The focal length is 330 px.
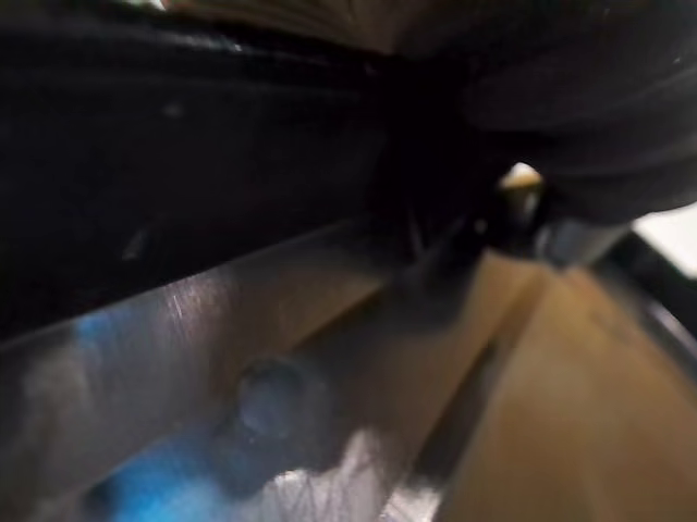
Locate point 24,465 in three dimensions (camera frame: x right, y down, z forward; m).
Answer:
(-0.075, 0.044, 0.072)

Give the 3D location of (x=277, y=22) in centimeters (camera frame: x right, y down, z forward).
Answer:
(-1.4, -4.3, 5.7)

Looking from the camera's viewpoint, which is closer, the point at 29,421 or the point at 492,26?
the point at 492,26

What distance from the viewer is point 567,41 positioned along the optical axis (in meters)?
0.048

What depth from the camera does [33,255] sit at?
56 mm

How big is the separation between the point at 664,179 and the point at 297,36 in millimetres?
71

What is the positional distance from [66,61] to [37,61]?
0.085 ft

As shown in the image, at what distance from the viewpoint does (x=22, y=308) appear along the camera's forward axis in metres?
0.053

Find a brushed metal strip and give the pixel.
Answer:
(219, 360)

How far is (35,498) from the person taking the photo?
70 millimetres

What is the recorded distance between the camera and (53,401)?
81 mm

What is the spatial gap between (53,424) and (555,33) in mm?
130

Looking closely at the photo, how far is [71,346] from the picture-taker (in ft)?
0.181

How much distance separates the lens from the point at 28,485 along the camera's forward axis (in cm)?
7.1

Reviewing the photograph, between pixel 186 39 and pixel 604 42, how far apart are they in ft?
0.193

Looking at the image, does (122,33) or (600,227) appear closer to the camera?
(122,33)

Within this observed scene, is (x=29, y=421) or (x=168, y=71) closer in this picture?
(x=168, y=71)

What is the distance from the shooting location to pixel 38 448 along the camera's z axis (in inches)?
2.97
